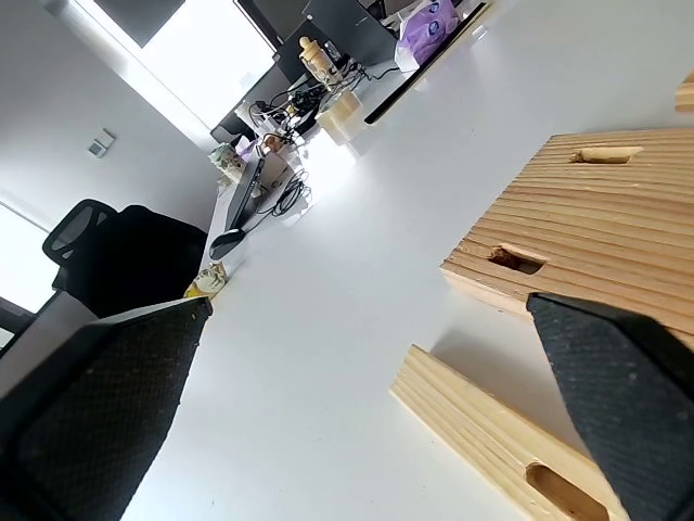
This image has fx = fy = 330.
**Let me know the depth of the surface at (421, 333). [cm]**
Approximately 24 cm

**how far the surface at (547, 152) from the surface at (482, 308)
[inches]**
Approximately 5 in

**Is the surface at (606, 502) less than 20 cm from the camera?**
Yes

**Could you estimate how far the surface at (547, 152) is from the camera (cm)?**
Approximately 24 cm

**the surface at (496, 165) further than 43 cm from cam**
No

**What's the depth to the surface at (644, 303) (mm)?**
Approximately 142 mm

